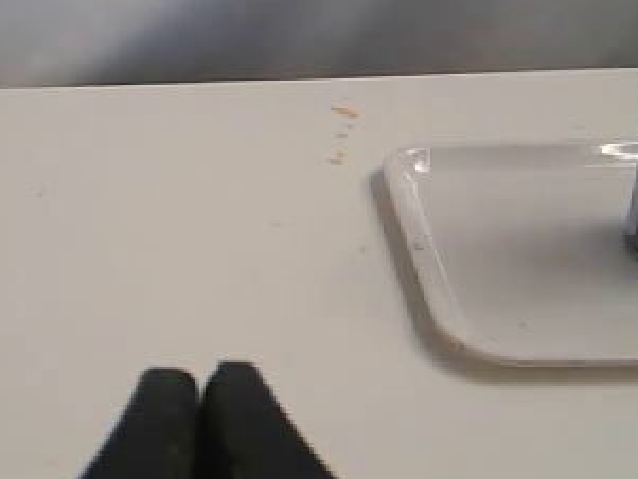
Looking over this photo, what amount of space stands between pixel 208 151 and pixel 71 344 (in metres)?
0.191

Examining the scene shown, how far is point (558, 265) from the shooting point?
0.510 m

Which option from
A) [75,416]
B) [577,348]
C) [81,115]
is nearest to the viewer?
[75,416]

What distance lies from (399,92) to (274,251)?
0.686ft

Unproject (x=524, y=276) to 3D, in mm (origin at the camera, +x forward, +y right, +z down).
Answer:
(502, 94, 17)

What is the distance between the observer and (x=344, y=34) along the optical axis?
0.833 meters

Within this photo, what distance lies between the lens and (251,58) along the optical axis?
827 millimetres

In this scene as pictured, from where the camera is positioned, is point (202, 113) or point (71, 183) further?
point (202, 113)

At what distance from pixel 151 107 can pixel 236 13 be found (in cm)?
18.2

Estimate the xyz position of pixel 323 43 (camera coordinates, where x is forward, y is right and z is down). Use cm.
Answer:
(83.3, 0.3, -15.6)

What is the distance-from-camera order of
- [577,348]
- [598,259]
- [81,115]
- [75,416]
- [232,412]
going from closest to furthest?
[232,412] < [75,416] < [577,348] < [598,259] < [81,115]

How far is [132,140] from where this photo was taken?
61.4 cm

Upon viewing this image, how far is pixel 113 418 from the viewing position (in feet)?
1.337

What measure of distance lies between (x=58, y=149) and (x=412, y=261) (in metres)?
0.229

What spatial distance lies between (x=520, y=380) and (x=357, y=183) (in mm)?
174

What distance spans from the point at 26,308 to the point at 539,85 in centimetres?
38.0

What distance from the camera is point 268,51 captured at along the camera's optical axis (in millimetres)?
827

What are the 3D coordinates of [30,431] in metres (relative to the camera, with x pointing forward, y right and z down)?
(0.400, -0.112, 0.075)

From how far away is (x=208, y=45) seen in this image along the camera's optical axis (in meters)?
0.816

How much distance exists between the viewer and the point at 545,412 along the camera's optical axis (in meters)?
0.423

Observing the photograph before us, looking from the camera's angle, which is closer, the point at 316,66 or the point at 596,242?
the point at 596,242

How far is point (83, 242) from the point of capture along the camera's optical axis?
51.6 centimetres

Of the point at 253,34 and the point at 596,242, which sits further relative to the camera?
the point at 253,34
